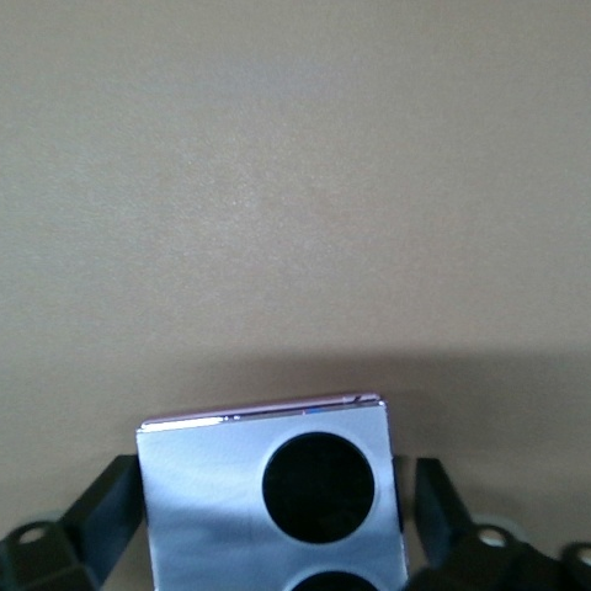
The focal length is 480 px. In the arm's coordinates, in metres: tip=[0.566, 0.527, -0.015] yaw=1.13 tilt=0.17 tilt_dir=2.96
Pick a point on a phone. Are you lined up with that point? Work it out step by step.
Phone: pixel (271, 495)
Spot straight below the gripper: (283, 470)
Error right in the image ≈ 0.000 m
Error up in the image ≈ 0.003 m
Image right, in the arm's axes = (cos(yaw), sin(yaw)) = (cos(1.13), sin(1.13)) = (0.427, 0.904)
Image up, in the arm's axes = (-sin(yaw), cos(yaw)) = (-0.904, 0.427)
Move = error right × image right + error up × image up = 0.000 × (0.427, 0.904) + 0.003 × (-0.904, 0.427) = (-0.003, 0.001) m
Goal = tip + move = (0.566, 0.527) + (-0.003, 0.001) = (0.563, 0.528) m
Length of the move = √((-0.003)² + 0.001²) = 0.003 m
Lined up (within 0.02 m)? 0.003 < 0.02, so yes
